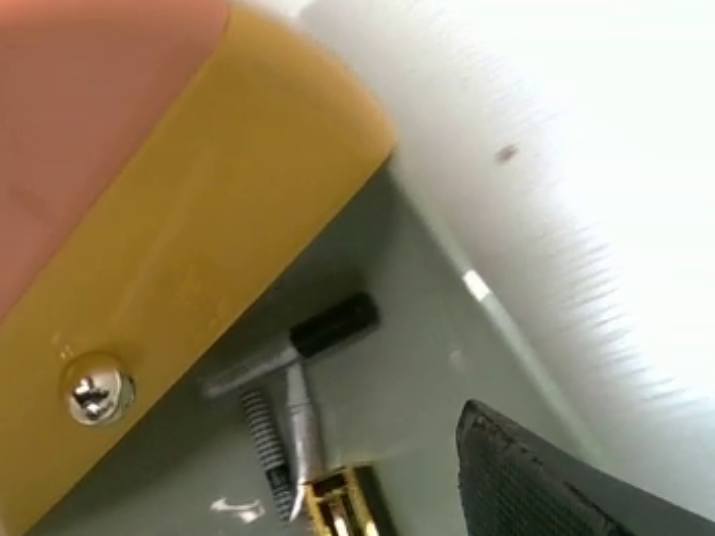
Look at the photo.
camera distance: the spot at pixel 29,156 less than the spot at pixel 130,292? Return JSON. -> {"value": true}
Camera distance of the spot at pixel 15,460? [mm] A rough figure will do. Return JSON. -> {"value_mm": 245}
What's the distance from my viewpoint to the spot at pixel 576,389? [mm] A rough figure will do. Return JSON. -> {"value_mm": 298}
